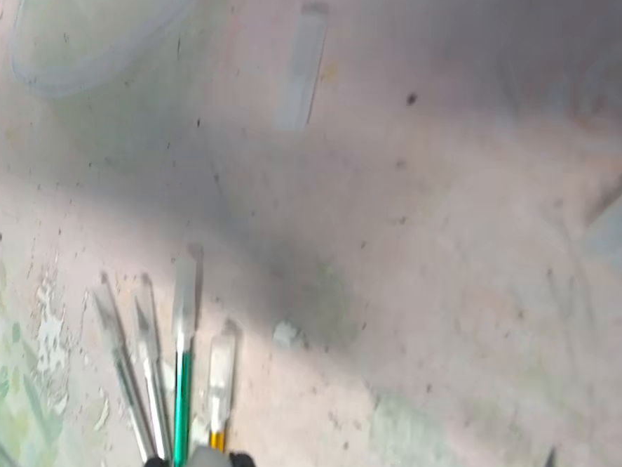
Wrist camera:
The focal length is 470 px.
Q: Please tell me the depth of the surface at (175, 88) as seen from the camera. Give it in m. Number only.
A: 0.228
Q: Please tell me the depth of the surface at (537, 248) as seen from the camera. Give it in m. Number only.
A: 0.162
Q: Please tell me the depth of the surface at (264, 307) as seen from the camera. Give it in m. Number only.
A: 0.223
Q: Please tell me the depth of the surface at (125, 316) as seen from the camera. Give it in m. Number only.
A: 0.287
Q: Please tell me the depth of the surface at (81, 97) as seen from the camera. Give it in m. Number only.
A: 0.274
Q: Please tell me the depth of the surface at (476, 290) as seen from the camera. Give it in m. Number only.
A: 0.174
